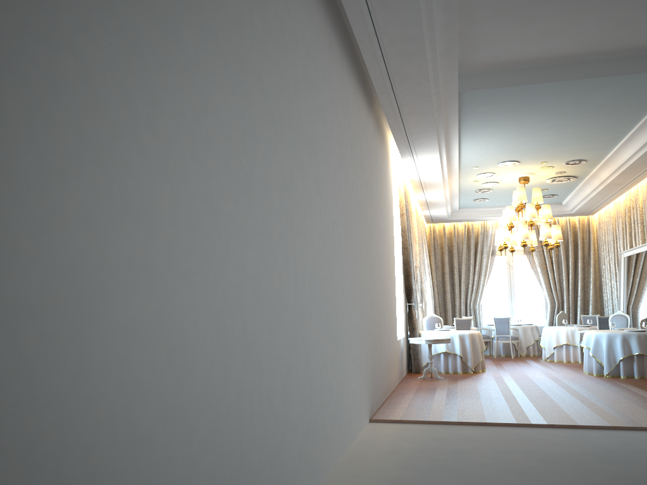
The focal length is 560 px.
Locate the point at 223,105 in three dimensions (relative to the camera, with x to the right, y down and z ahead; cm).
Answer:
(-51, -70, 285)

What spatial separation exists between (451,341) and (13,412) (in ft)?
35.6

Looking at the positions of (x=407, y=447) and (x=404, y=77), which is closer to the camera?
(x=407, y=447)

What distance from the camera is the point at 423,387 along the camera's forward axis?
375 inches

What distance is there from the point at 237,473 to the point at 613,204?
14891 millimetres

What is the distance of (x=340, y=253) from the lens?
553 cm

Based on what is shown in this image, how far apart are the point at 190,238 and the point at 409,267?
9748mm

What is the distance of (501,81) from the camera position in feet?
25.3

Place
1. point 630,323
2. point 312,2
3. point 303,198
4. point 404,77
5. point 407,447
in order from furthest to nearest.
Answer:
point 630,323, point 404,77, point 407,447, point 312,2, point 303,198

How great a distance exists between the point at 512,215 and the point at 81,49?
11749 millimetres

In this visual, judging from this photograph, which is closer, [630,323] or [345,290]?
[345,290]

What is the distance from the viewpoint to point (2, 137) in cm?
143

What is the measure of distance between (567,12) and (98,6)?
19.2ft

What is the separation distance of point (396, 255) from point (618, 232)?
6.90 m

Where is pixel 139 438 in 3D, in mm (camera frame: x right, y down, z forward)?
(-650, 692, 1977)

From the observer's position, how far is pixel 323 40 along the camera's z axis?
17.1 ft

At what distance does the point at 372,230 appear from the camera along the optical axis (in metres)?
7.75

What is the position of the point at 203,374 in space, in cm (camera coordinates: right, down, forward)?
(-53, 59, 249)

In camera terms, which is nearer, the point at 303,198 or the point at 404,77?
the point at 303,198

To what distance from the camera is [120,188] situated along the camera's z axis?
193 centimetres

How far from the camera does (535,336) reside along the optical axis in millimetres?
15619

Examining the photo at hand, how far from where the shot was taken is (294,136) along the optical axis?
13.4ft

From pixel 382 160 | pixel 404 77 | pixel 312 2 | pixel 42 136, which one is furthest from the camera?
pixel 382 160
